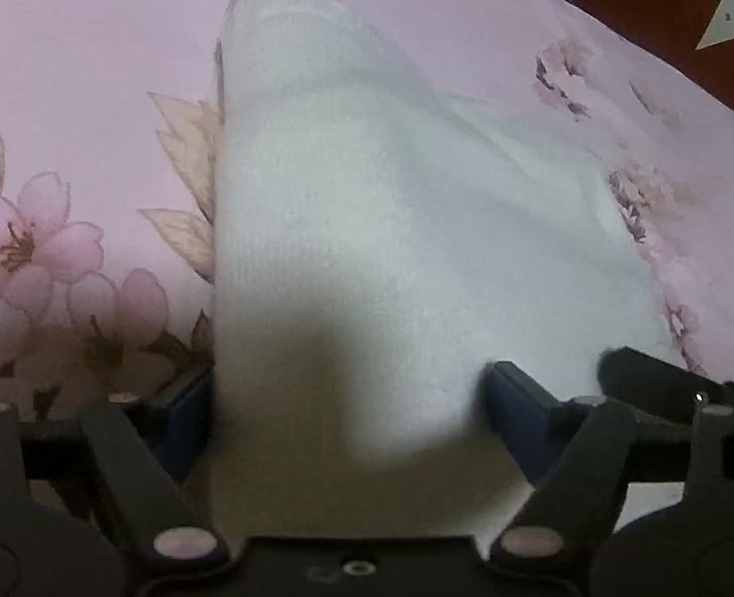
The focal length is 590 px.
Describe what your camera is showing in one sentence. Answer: A black gripper is positioned over a folded white cloth lying on a pink surface with a flower pattern.
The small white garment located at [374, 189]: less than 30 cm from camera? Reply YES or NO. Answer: YES
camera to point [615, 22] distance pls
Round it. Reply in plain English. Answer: Looks like 113 cm.
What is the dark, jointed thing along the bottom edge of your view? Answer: It is a gripper with two jaws.
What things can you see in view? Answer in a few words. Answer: White cloth, floral-patterned surface, black gripper.
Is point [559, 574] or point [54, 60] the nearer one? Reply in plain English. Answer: I'd say point [559, 574].
